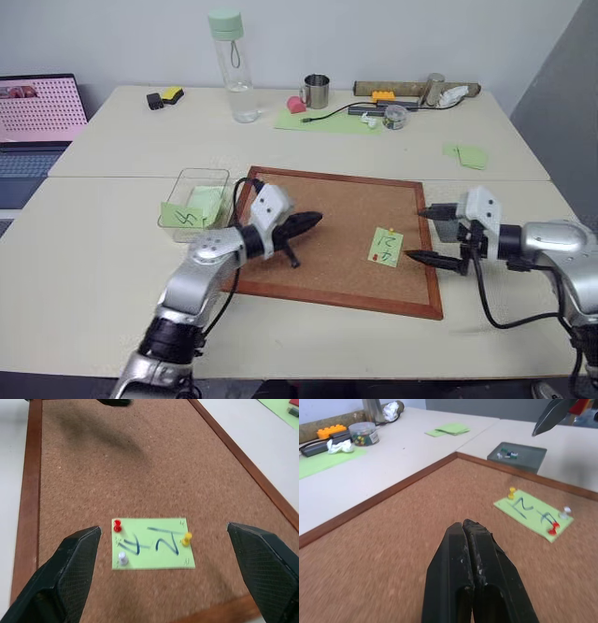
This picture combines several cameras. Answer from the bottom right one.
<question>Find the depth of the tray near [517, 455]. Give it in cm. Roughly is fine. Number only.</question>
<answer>35</answer>
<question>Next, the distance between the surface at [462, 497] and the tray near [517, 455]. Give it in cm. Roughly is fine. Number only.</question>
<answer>18</answer>
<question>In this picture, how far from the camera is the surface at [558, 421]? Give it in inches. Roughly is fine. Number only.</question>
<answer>8</answer>
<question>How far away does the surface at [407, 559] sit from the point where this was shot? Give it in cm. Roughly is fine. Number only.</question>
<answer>17</answer>
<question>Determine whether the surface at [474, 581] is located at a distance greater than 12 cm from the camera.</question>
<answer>no</answer>
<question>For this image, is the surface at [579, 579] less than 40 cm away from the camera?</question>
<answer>yes</answer>
